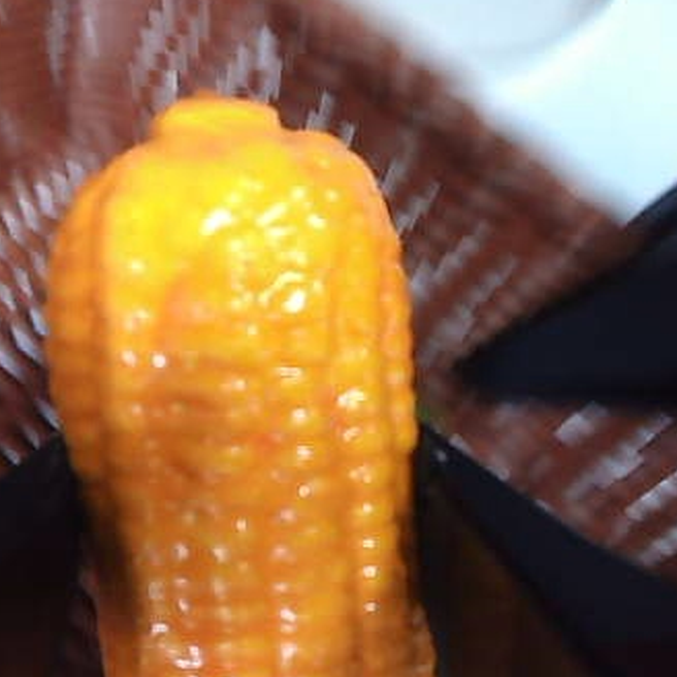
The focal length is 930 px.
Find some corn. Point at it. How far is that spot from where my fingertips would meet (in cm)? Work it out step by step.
Where the fingertips would meet: pixel (246, 458), depth ~ 13.3 cm
Corn: pixel (228, 304), depth ~ 10.7 cm
Forward = object depth - fingertip depth = 10.7 - 13.3 = -2.6 cm
Right of the fingertips ~ -0.2 cm
Down from the fingertips ~ -2.3 cm
Total distance = sqrt(forward**2 + right**2 + down**2) = sqrt((-2.6)**2 + (-0.2)**2 + (-2.3)**2) = 3.5 cm
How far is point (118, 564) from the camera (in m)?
0.115
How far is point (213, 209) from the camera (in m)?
0.109
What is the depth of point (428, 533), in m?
0.116
